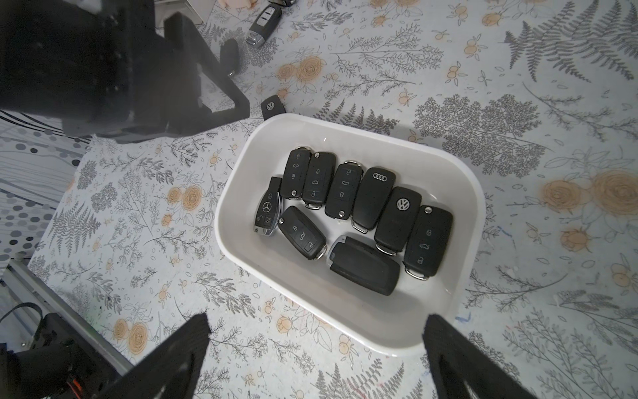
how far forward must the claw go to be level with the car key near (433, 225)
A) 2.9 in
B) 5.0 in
B
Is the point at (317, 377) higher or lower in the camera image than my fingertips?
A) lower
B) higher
A
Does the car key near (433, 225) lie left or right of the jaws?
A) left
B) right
B
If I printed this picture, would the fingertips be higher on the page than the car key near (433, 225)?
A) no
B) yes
A
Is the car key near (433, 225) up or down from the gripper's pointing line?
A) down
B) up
A
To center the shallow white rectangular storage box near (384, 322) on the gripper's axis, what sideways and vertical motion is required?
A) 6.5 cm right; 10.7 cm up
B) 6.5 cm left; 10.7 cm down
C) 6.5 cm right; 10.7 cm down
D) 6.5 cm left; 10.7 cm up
C
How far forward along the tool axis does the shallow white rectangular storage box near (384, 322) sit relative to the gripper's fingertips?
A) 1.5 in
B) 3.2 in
B
